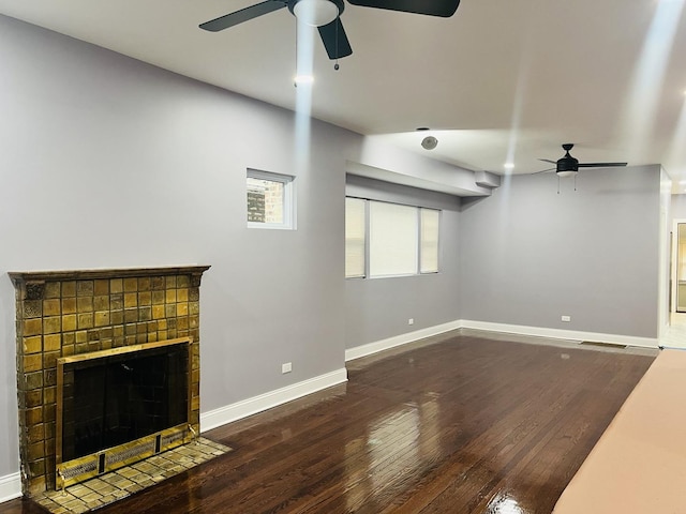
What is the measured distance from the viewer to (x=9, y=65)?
8.97 ft

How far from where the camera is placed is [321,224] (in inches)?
192

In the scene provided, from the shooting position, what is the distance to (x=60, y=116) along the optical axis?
2.95 metres

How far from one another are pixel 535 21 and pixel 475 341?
221 inches

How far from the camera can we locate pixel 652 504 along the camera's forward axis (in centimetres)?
170

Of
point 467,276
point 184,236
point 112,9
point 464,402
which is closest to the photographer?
point 112,9

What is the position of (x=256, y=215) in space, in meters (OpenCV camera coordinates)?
(-0.78, -0.37, 4.37)

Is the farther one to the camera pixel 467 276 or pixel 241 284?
pixel 467 276

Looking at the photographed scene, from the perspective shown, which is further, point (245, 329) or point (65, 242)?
point (245, 329)

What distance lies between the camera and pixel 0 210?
2.71 m

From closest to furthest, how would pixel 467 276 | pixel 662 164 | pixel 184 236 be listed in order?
pixel 184 236 < pixel 662 164 < pixel 467 276

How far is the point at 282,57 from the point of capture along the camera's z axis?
10.6 ft

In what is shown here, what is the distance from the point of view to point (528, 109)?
435 centimetres

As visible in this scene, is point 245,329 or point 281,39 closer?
point 281,39

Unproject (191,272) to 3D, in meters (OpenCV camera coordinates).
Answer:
(-1.12, 0.11, 3.57)

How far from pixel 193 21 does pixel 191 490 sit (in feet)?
8.87

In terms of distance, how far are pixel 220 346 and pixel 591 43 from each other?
11.0ft

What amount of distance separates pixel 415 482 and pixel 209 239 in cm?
229

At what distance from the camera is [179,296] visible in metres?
3.54

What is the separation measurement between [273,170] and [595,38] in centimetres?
264

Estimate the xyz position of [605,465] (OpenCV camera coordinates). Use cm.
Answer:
(109, 87, 201)

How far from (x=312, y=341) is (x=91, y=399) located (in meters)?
2.18

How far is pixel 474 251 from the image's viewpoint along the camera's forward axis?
28.7 ft
